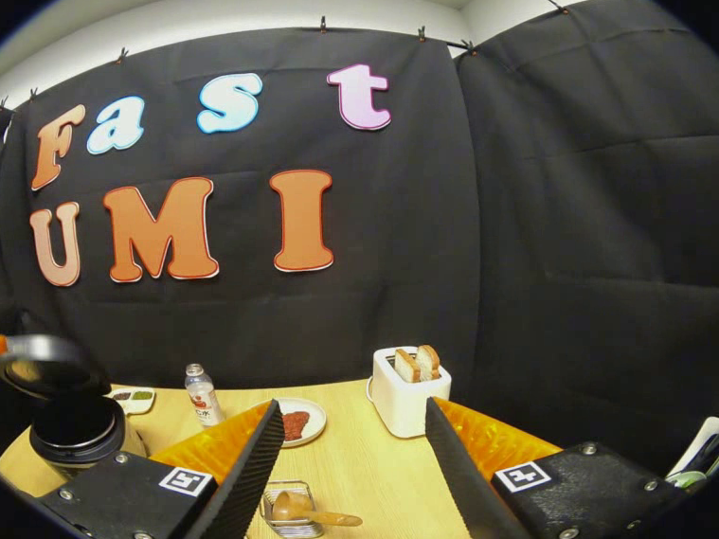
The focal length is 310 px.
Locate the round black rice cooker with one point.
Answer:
[78,428]

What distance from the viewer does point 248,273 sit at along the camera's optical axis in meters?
0.80

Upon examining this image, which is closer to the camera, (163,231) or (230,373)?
(163,231)

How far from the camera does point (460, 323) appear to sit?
981 millimetres

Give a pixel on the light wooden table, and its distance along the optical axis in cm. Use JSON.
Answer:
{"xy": [357, 480], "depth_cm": 42.7}

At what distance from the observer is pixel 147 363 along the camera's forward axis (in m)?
0.75

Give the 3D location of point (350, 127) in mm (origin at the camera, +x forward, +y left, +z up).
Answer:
(823, 25, 490)

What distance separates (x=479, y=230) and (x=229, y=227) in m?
0.80

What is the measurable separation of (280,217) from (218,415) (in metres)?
0.62

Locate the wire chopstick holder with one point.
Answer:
(295,531)

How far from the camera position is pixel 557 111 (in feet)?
2.04

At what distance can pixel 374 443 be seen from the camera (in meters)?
0.55

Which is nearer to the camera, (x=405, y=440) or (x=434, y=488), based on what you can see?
(x=434, y=488)

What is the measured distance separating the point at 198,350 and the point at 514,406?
1020 millimetres

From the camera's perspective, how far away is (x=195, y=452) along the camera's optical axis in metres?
0.08

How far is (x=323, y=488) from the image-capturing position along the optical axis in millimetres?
406

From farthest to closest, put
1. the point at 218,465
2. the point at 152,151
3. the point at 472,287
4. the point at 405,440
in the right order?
the point at 472,287, the point at 152,151, the point at 405,440, the point at 218,465

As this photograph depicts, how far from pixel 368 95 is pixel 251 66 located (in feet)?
1.33

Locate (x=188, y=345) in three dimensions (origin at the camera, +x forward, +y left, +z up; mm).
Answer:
(781, 518, -263)

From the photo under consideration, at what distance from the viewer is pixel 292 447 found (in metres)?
0.54
